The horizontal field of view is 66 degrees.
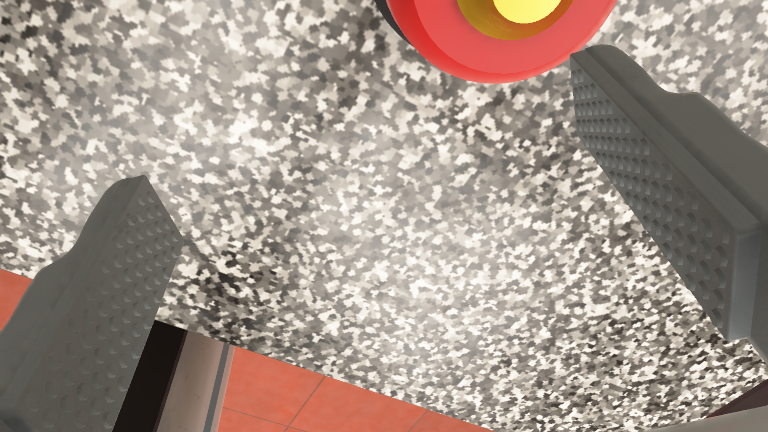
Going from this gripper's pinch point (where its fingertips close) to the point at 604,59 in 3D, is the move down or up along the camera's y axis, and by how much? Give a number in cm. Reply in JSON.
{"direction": "up", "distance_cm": 1.8}

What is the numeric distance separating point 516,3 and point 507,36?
0.063 feet

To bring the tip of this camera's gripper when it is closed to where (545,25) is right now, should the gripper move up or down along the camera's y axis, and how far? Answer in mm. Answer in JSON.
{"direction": "up", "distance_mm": 52}

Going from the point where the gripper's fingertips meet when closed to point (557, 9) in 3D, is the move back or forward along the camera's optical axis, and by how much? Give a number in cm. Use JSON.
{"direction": "forward", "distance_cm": 5.6}

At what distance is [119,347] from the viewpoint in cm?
11.6

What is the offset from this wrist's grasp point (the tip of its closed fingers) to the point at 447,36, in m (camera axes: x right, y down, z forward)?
(0.029, -0.050, 0.068)

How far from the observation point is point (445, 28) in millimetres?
211

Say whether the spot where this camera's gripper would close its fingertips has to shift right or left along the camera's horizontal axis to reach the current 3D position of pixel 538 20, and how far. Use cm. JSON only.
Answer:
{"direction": "right", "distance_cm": 5.9}

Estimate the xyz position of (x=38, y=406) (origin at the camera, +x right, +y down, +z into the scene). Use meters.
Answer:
(-0.054, 0.030, 0.092)

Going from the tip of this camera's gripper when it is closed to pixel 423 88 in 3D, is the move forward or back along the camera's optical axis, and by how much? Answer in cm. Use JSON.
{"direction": "forward", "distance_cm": 14.4}

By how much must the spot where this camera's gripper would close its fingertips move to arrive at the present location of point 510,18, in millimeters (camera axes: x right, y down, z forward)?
(47, -50, 47)

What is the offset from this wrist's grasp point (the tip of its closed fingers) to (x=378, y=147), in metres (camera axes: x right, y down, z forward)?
(0.003, -0.021, 0.161)

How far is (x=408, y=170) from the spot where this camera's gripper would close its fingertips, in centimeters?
17.1

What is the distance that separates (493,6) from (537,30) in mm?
25

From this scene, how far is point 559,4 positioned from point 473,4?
0.096 ft

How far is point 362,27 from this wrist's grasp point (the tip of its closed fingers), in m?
0.145

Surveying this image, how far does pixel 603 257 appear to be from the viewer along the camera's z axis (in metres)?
0.356

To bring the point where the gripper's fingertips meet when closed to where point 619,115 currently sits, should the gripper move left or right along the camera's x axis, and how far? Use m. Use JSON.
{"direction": "right", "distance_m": 0.050}

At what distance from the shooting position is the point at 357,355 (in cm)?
39.4

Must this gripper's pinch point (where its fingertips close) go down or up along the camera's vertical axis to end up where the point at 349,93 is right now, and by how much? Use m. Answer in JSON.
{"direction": "up", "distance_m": 0.045}
